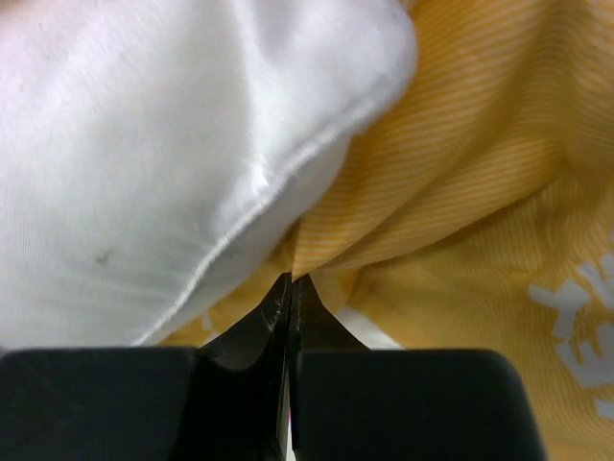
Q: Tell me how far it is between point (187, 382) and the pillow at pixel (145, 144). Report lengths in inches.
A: Somewhere around 4.1 inches.
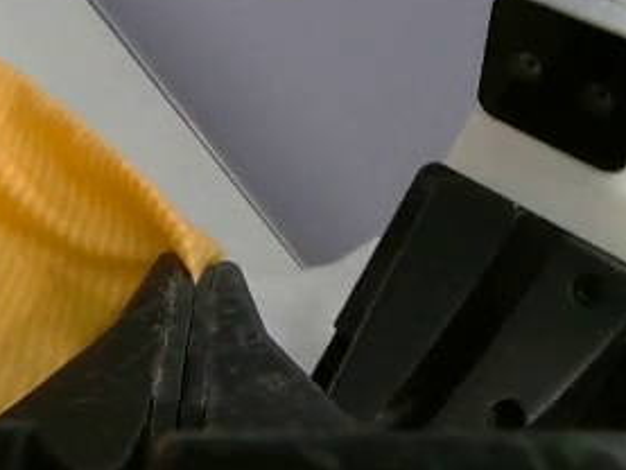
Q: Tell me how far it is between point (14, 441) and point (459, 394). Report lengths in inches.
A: Somewhere around 6.6 inches.
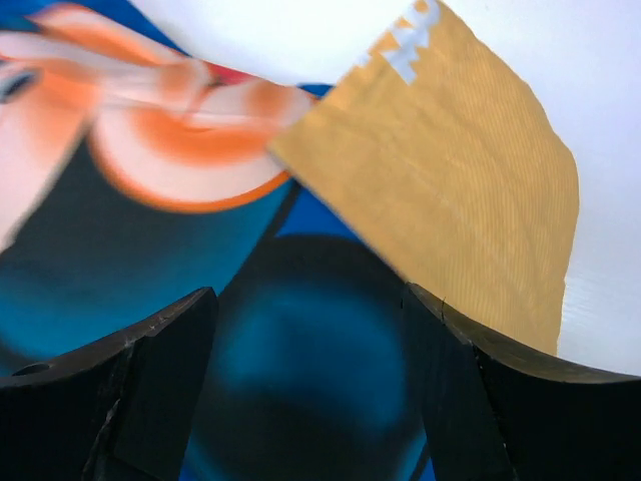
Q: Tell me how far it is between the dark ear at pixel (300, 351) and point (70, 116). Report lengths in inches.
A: Somewhere around 7.3 inches.
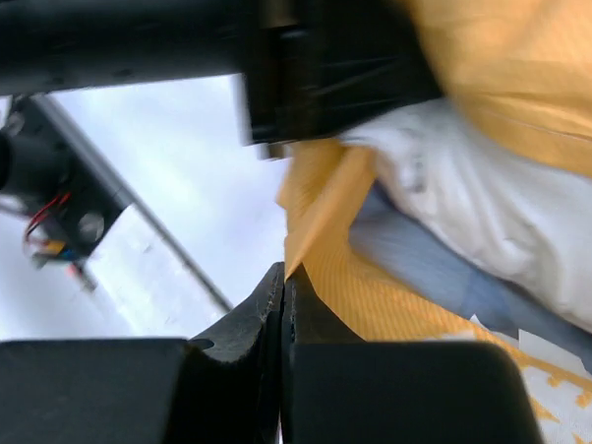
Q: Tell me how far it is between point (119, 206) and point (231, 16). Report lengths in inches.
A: Somewhere around 11.8 inches.
